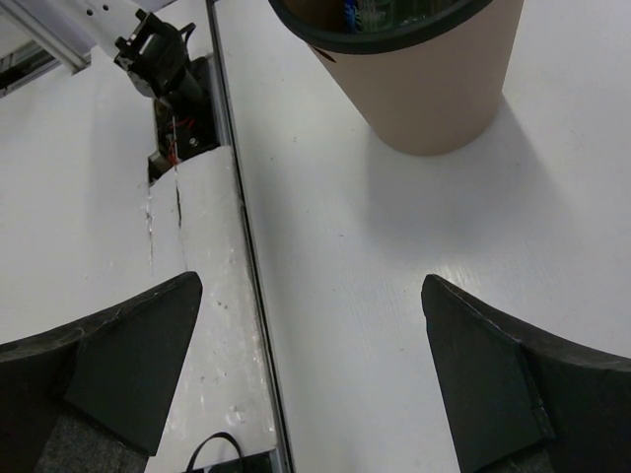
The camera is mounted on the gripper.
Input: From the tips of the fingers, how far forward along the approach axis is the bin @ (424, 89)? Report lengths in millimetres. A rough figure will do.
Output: It's 230 mm.
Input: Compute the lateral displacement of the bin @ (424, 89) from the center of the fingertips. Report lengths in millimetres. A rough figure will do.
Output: Should be 91 mm to the right.
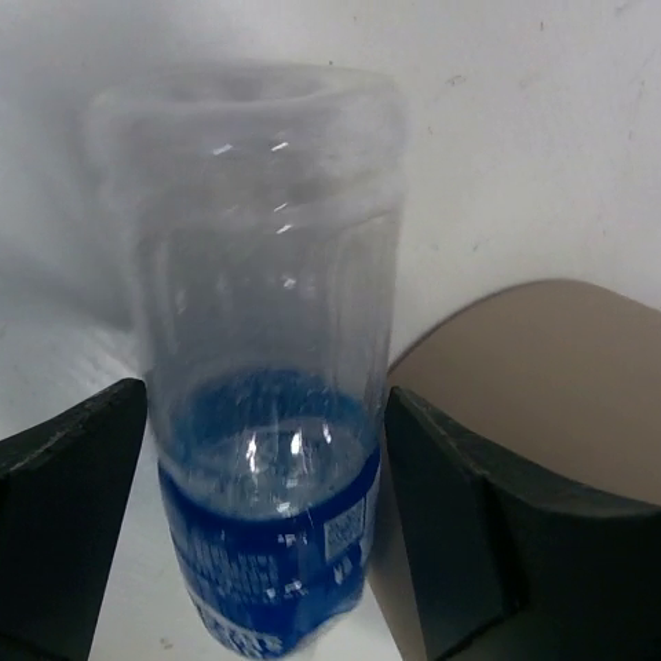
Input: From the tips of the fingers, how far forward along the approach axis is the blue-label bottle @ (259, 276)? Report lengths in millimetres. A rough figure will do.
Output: It's 39 mm.
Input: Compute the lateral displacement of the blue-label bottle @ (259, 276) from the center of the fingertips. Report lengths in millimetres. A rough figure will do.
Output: Should be 2 mm to the left.
